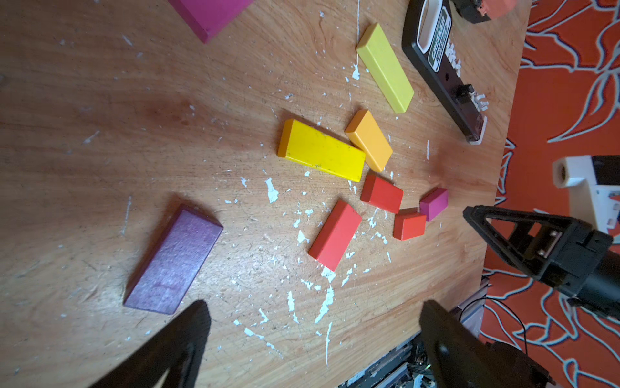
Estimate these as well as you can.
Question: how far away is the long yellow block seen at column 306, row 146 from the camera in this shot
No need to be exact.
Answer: 7 inches

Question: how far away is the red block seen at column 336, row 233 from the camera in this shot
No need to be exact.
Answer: 8 inches

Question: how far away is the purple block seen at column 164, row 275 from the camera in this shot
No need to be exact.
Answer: 5 inches

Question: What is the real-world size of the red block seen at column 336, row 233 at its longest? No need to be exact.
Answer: 2 inches

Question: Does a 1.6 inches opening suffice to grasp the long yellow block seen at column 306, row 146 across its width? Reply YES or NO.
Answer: YES

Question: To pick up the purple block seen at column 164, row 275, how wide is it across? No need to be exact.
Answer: 1 inch

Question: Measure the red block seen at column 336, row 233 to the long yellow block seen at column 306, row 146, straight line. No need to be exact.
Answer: 3 inches

